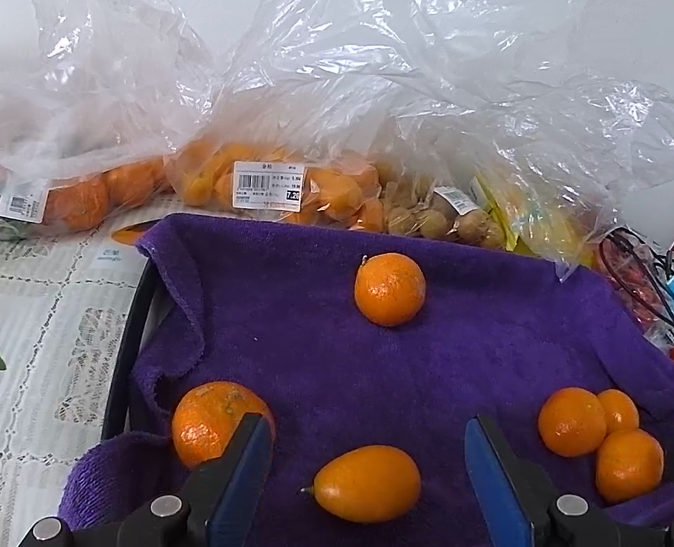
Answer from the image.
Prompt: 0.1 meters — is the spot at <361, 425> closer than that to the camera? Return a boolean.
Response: False

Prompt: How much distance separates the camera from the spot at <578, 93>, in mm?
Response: Its depth is about 188 millimeters.

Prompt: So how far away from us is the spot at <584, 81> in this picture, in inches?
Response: The spot at <584, 81> sits about 7.3 inches away.

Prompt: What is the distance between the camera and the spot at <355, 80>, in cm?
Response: Roughly 25.4 centimeters from the viewpoint.

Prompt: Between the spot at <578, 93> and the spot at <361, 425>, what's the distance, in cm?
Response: Around 20.8 centimeters, point to point.

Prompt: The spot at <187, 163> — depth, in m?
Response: I'd estimate 0.300 meters.

